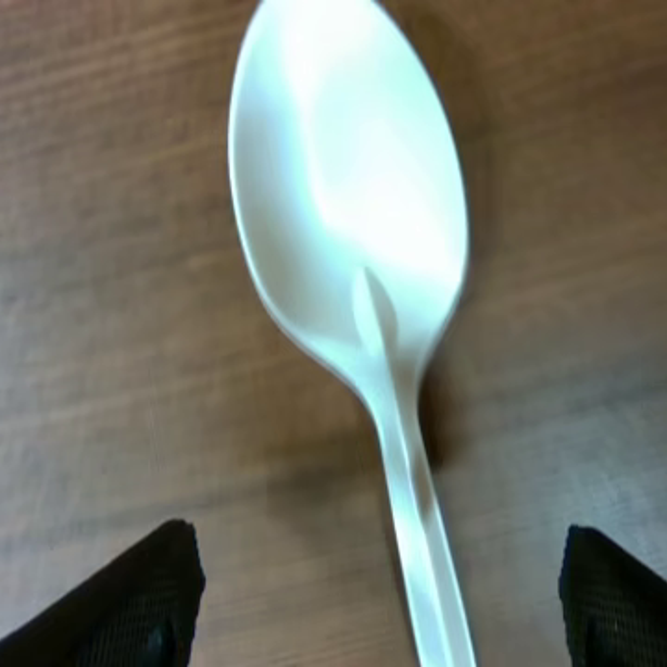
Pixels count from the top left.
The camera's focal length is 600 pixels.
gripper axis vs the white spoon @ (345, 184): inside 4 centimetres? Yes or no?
no
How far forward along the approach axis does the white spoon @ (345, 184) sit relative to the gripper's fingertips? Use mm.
27 millimetres
